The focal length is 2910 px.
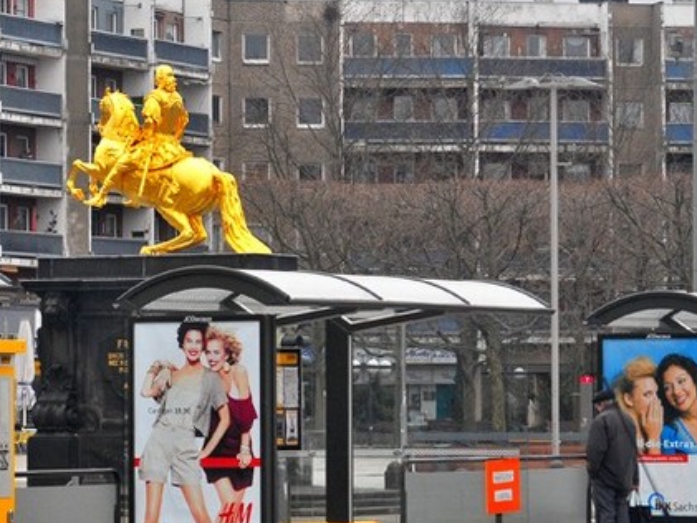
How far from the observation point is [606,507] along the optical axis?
77.4 ft

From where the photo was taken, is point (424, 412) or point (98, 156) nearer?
point (98, 156)

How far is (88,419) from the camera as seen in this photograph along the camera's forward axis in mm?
34636

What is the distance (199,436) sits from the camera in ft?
72.6

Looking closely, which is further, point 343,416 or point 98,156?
point 98,156

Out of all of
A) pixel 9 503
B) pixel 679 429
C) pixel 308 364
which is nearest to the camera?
pixel 9 503

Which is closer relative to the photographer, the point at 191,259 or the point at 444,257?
the point at 191,259

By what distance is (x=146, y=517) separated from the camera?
2234 centimetres

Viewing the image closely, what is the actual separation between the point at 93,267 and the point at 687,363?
10.1 metres

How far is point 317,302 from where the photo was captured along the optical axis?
877 inches

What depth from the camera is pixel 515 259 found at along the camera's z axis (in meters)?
72.7

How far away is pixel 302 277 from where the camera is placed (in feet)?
75.4

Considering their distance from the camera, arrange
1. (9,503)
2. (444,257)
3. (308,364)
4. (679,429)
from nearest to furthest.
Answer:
(9,503) → (679,429) → (308,364) → (444,257)

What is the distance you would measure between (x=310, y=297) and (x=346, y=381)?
69.5 inches

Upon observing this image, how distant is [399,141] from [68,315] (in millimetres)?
43192

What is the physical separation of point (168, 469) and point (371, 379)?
47285mm

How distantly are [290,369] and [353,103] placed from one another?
5185 cm

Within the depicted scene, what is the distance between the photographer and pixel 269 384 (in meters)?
21.9

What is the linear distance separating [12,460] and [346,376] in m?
3.76

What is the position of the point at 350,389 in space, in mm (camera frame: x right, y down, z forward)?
(12, 1044, 23804)

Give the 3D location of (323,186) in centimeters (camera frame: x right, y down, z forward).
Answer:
(-62, -189, 7320)

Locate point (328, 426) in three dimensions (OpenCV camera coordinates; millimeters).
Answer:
(-163, 1338, 23743)

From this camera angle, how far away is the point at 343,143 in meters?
76.9
